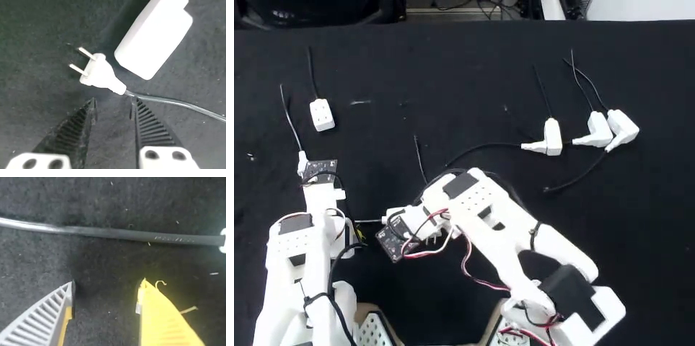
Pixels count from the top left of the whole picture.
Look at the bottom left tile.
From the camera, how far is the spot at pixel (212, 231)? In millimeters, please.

116 millimeters

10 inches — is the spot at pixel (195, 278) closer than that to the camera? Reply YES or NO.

YES

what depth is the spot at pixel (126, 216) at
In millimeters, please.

110 millimeters

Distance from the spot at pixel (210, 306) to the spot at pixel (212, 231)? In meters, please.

0.042 meters

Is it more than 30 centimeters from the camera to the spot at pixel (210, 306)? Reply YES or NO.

NO

